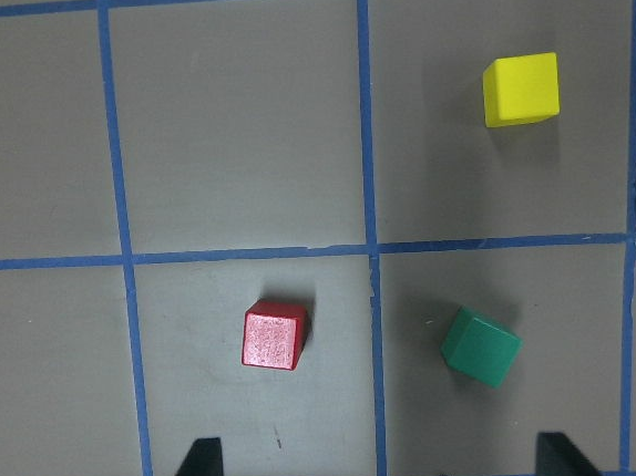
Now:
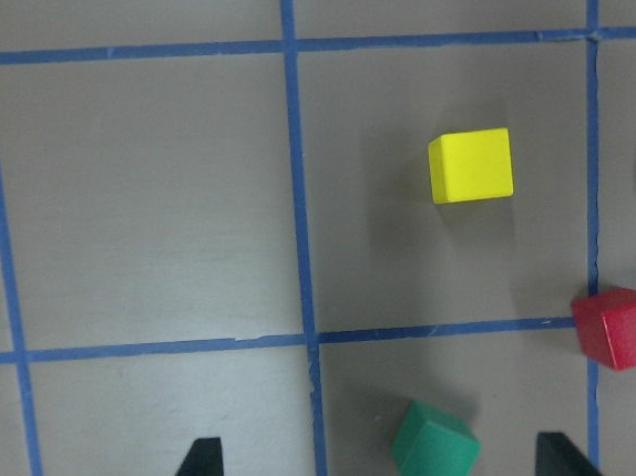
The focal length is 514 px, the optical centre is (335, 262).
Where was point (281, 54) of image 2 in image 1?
out of view
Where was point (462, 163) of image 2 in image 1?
[513, 84]
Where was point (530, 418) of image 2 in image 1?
[567, 327]
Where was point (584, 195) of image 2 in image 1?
[626, 120]
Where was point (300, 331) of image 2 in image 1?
[364, 242]
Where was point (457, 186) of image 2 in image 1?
[508, 106]
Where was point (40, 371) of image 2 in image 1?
[143, 272]
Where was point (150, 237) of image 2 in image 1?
[236, 157]
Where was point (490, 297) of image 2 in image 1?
[535, 214]
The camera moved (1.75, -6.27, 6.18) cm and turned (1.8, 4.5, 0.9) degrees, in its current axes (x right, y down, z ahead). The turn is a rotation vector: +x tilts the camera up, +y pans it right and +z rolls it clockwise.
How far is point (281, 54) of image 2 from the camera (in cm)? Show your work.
Match in image 1: out of view, so can't triangulate
Depth ≈ 40.9 cm
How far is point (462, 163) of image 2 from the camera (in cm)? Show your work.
Match in image 1: (513, 84)
Lens distortion: small
Without the rotation = (513, 84) rotated by (-1.8, -4.5, -0.9) degrees = (465, 103)
Shift in y = 103 − 163 = -60 px
Pixels from centre = 103 − 262 = -159 px
Depth = (focal length × move down − pixels from centre × move ahead) ÷ shift = (514 × (-6.27) − (-159) × 6.18) ÷ (-60) = (-3222.78 − (-982.62)) ÷ (-60) = -2240.16 ÷ (-60) = 37.3 cm
